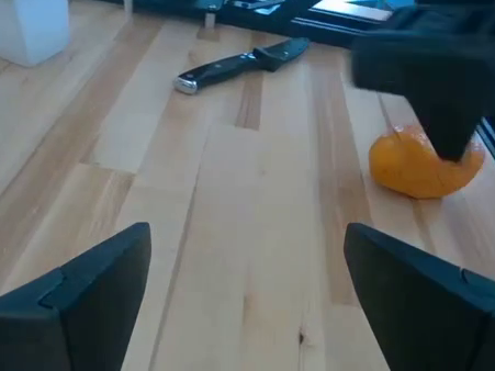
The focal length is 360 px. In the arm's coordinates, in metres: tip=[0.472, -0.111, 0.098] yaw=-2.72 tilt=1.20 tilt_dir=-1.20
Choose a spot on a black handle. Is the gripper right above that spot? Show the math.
Black handle: pixel (215, 72)
Spot straight below the gripper: (213, 368)
Gap right in the image ≈ -0.008 m
Gap up in the image ≈ 0.269 m
Image right, in the arm's axes = (cos(yaw), sin(yaw)) = (cos(-2.72), sin(-2.72)) = (-0.912, -0.409)
Image up, in the arm's axes = (-sin(yaw), cos(yaw)) = (0.409, -0.912)
Move = gap right × image right + gap up × image up = -0.008 × (-0.912, -0.409) + 0.269 × (0.409, -0.912) = (0.117, -0.242) m
Goal = tip + move = (0.472, -0.111) + (0.117, -0.242) = (0.589, -0.353) m
Distance to move = √(0.117² + (-0.242)²) = 0.269 m
Lined up (within 0.02 m)? 0.269 ≥ 0.02, so no
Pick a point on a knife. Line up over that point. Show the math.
Knife: pixel (265, 58)
Spot straight below the gripper: (213, 368)
Gap right in the image ≈ 0.047 m
Gap up in the image ≈ 0.312 m
Image right, in the arm's axes = (cos(yaw), sin(yaw)) = (cos(-2.72), sin(-2.72)) = (-0.912, -0.409)
Image up, in the arm's axes = (-sin(yaw), cos(yaw)) = (0.409, -0.912)
Move = gap right × image right + gap up × image up = 0.047 × (-0.912, -0.409) + 0.312 × (0.409, -0.912) = (0.085, -0.304) m
Goal = tip + move = (0.472, -0.111) + (0.085, -0.304) = (0.557, -0.415) m
Distance to move = √(0.085² + (-0.304)²) = 0.316 m
Lined up before moving (within 0.02 m)? 0.316 ≥ 0.02, so no
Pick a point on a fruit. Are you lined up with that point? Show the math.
Fruit: pixel (408, 168)
Spot straight below the gripper: (213, 368)
Gap right in the image ≈ 0.136 m
Gap up in the image ≈ 0.129 m
Image right, in the arm's axes = (cos(yaw), sin(yaw)) = (cos(-2.72), sin(-2.72)) = (-0.912, -0.409)
Image up, in the arm's axes = (-sin(yaw), cos(yaw)) = (0.409, -0.912)
Move = gap right × image right + gap up × image up = 0.136 × (-0.912, -0.409) + 0.129 × (0.409, -0.912) = (-0.071, -0.173) m
Goal = tip + move = (0.472, -0.111) + (-0.071, -0.173) = (0.401, -0.284) m
Distance to move = √((-0.071)² + (-0.173)²) = 0.187 m
Lined up (within 0.02 m)? 0.187 ≥ 0.02, so no
